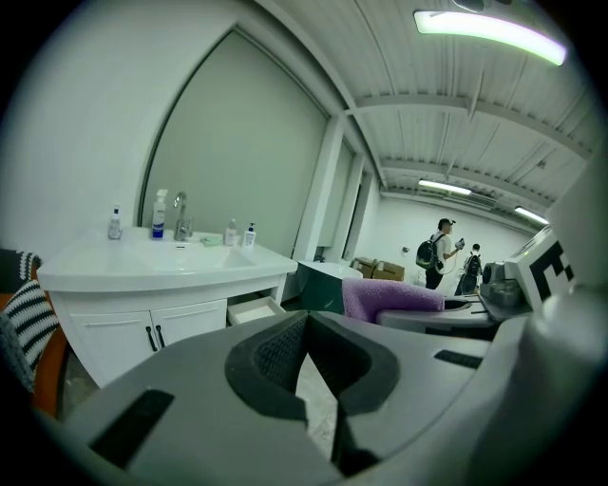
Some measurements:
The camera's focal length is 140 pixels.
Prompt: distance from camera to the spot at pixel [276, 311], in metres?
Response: 0.71 metres.

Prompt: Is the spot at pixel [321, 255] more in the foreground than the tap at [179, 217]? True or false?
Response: False.

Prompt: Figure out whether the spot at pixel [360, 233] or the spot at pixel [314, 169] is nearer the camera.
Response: The spot at pixel [314, 169].

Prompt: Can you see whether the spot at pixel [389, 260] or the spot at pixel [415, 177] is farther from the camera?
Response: The spot at pixel [389, 260].

